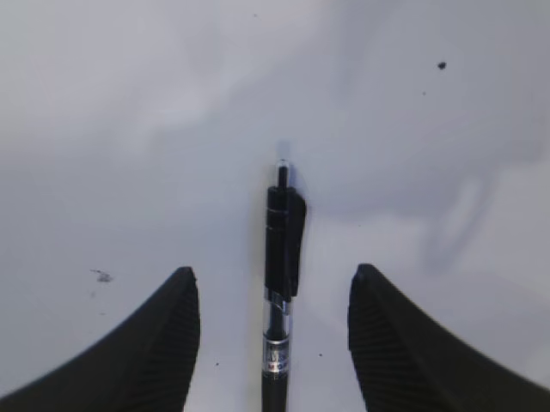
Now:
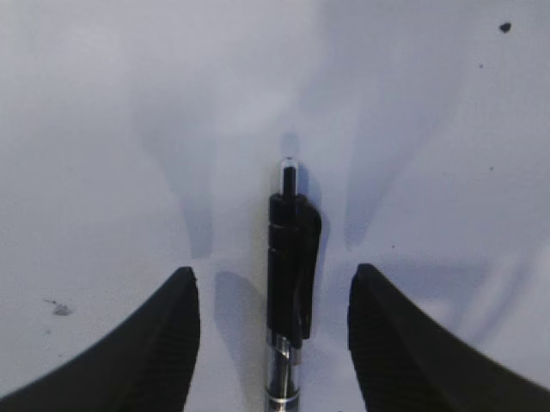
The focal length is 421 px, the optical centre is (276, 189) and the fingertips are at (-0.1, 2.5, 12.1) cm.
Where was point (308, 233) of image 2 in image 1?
[296, 215]
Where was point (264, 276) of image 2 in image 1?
[263, 247]
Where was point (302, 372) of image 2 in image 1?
[291, 320]
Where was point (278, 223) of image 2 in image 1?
[273, 208]
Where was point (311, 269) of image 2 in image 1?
[298, 242]
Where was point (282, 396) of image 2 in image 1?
[276, 339]
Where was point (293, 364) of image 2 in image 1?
[285, 314]
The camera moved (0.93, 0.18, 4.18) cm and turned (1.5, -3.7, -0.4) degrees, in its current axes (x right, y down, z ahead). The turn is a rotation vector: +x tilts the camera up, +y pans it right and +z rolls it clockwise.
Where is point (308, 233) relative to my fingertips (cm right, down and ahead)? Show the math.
Same point in image 1: (296, 215)
Lens distortion: small
Corrected for the turn = (296, 215) rotated by (-1.5, 3.7, 0.4) degrees = (323, 226)
Shift in x = 323 - 308 = 15 px
Pixels from centre = 323 - 276 = 47 px
Depth = (focal length * move right - pixels from centre * move ahead) / shift = (421 * 0.93 - 47 * 4.18) / 15 = (391.53 - 196.46) / 15 = 195.07 / 15 = 13.0 cm
Right of the camera = (x - centre x) * depth / focal length = (308 - 276) * 13.0 / 421 = 1.0 cm
Down from the camera = (y - centre y) * depth / focal length = (233 - 189) * 13.0 / 421 = 1.4 cm
Offset = (right, down, depth) - fingertips = (1.0, 1.4, 13.0) - (-0.1, 2.5, 12.1) = (1.1, -1.1, 0.9) cm
Would the fingertips close on that exact spot? maybe
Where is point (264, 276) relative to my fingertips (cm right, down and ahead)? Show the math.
Same point in image 1: (263, 247)
Lens distortion: small
Corrected for the turn = (263, 247) rotated by (-1.5, 3.7, 0.4) degrees = (290, 258)
Shift in x = 290 - 264 = 26 px
Pixels from centre = 290 - 276 = 14 px
Depth = (focal length * move right - pixels from centre * move ahead) / shift = (421 * 0.93 - 14 * 4.18) / 26 = (391.53 - 58.52) / 26 = 333.01 / 26 = 12.8 cm
Right of the camera = (x - centre x) * depth / focal length = (264 - 276) * 12.8 / 421 = -0.4 cm
Down from the camera = (y - centre y) * depth / focal length = (276 - 189) * 12.8 / 421 = 2.6 cm
Offset = (right, down, depth) - fingertips = (-0.4, 2.6, 12.8) - (-0.1, 2.5, 12.1) = (-0.3, 0.1, 0.7) cm
Would the fingertips close on that exact spot? maybe
